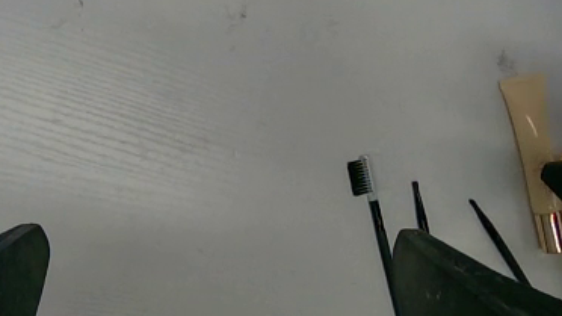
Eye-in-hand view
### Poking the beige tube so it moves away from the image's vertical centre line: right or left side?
left

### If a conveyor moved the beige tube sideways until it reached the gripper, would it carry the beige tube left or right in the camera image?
left

